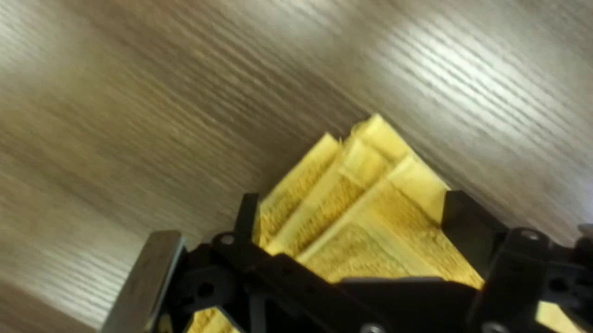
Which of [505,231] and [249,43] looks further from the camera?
[249,43]

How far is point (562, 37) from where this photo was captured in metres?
0.16

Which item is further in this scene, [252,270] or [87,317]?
[87,317]

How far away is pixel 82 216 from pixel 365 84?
15.6 cm

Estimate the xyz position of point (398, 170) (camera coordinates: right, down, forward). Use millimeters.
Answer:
(48, 1, 159)

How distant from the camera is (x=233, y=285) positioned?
4.20 inches

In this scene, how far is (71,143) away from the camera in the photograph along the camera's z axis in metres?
0.16

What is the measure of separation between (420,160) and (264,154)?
75mm

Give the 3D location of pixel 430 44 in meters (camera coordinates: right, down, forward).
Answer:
(0.062, -0.057, 0.157)

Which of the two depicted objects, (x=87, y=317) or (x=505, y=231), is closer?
(x=505, y=231)

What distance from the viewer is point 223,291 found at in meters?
0.11

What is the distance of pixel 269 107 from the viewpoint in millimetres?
162

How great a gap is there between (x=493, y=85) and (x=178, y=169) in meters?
0.16

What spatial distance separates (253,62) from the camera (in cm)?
15.7

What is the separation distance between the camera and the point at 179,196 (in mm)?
172

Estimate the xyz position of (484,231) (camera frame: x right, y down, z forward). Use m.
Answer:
(0.069, 0.023, 0.125)

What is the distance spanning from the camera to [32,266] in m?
0.18

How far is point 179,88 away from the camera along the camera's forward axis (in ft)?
0.52

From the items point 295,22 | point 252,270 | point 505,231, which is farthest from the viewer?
point 295,22

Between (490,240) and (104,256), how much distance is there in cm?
18.1

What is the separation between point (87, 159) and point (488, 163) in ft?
0.66

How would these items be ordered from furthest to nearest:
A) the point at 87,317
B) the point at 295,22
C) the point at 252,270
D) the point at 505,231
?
1. the point at 87,317
2. the point at 295,22
3. the point at 505,231
4. the point at 252,270

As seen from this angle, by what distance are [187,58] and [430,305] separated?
0.455 ft
